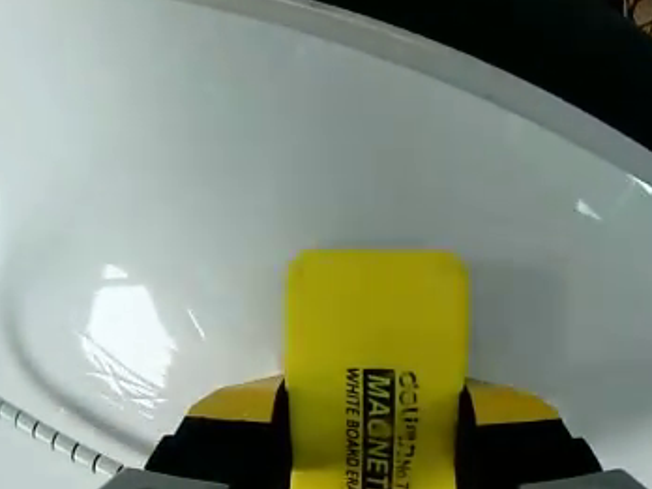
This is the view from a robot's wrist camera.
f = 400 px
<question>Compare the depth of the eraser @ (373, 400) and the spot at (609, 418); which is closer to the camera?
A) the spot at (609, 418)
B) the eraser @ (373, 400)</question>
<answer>B</answer>
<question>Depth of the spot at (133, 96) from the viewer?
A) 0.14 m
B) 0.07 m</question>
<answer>A</answer>
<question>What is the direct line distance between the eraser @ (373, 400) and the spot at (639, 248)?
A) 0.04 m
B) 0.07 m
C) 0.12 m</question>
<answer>C</answer>
